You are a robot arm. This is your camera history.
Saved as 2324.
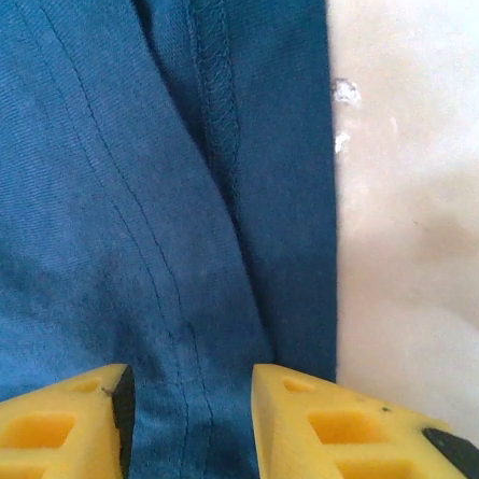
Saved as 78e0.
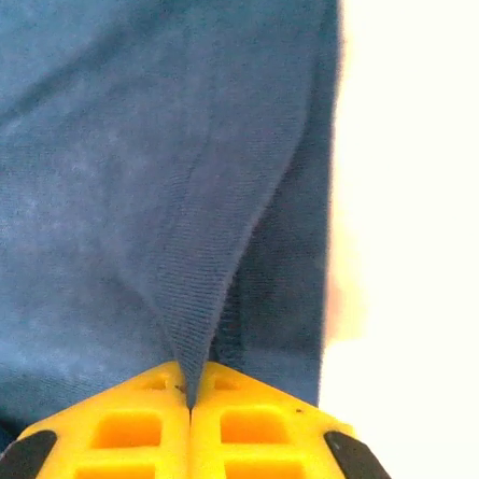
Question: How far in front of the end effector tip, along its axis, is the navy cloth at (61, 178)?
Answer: Roughly 33 mm.

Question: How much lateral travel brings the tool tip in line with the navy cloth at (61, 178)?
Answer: Left 33 mm.

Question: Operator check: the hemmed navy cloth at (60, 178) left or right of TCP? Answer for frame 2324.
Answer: Left.

